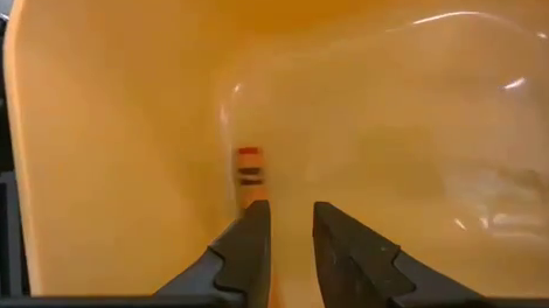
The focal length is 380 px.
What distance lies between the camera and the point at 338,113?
0.14 metres

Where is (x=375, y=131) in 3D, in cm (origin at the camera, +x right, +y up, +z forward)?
(3.5, 0.8, 13.4)

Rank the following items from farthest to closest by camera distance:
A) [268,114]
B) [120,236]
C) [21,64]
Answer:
[268,114] > [120,236] > [21,64]

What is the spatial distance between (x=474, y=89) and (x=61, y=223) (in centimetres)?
12.6

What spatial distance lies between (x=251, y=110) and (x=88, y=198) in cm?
7.1

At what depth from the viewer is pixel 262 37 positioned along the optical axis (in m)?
0.14

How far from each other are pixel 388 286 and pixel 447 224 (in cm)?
7.6

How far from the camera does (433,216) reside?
0.422ft

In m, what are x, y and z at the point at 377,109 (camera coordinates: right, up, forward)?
(0.036, 0.016, 0.134)

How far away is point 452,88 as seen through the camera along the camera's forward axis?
12.8cm

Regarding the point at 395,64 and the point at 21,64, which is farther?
the point at 395,64

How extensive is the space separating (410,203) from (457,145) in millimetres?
25

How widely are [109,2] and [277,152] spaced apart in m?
0.07

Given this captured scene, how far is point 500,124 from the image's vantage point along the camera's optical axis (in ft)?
0.41

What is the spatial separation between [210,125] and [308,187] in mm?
42

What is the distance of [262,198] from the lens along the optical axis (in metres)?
0.14

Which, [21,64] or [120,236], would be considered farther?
[120,236]

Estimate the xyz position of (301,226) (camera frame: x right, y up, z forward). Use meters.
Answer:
(0.010, -0.027, 0.139)

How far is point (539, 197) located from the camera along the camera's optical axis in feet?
0.40

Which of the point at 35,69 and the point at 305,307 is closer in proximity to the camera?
the point at 35,69

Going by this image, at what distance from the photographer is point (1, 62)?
10.0 cm

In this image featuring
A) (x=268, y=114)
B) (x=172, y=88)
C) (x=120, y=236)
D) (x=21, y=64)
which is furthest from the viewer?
(x=268, y=114)

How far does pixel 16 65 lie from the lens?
0.245ft
